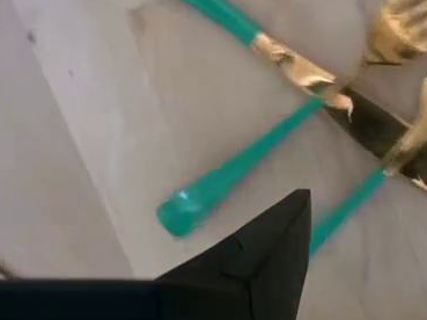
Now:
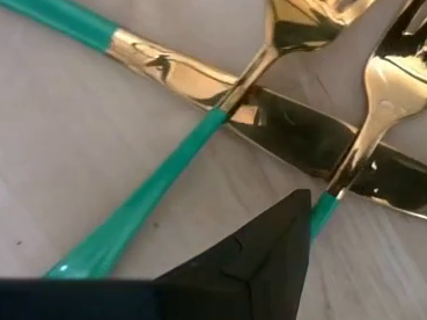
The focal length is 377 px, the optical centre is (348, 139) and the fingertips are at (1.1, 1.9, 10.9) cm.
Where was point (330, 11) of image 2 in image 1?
[412, 40]
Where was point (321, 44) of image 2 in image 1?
[403, 62]
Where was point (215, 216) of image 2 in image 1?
[300, 175]
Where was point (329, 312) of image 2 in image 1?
[367, 265]
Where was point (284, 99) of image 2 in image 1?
[363, 97]
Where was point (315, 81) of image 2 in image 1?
[388, 87]
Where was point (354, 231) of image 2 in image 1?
[396, 204]
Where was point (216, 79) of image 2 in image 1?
[322, 75]
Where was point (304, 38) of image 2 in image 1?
[389, 57]
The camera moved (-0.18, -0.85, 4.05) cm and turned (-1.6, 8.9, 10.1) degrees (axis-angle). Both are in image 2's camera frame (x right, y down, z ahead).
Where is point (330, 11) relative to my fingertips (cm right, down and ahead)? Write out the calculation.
Same point in image 1: (412, 40)
Lens distortion: small
Without the rotation = (412, 40) rotated by (1.6, -8.9, -10.1) degrees = (334, 25)
Disparity in y = 25 - 11 = 14 px
Pixels from centre = 25 - 139 = -114 px
Depth = (focal length · move down - pixels from centre · move ahead) / disparity = (377 · (-0.85) - (-114) · 4.05) / 14 = (-320.45 - (-461.7)) / 14 = 141.25 / 14 = 10.1 cm
Right of the camera = (x - centre x) · depth / focal length = (330 - 348) · 10.1 / 377 = -0.5 cm
Down from the camera = (y - centre y) · depth / focal length = (11 - 139) · 10.1 / 377 = -3.4 cm
Offset = (right, down, depth) - fingertips = (-0.5, -3.4, 10.1) - (1.1, 1.9, 10.9) = (-1.6, -5.3, -0.8) cm
If I closed now, would that point be between the fingertips? no
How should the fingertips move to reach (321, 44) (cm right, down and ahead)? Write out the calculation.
Same point in image 1: (403, 62)
Lens distortion: small
Without the rotation = (403, 62) rotated by (1.6, -8.9, -10.1) degrees = (329, 48)
Disparity in x = 329 - 321 = 8 px, too small to triangulate
Depth ≈ 10.7 cm
Right of the camera = (x - centre x) · depth / focal length = (321 - 348) · 10.7 / 377 = -0.8 cm
Down from the camera = (y - centre y) · depth / focal length = (44 - 139) · 10.7 / 377 = -2.7 cm
Offset = (right, down, depth) - fingertips = (-0.8, -2.7, 10.7) - (1.1, 1.9, 10.9) = (-1.9, -4.6, -0.2) cm
If I closed now, would that point be between the fingertips? no
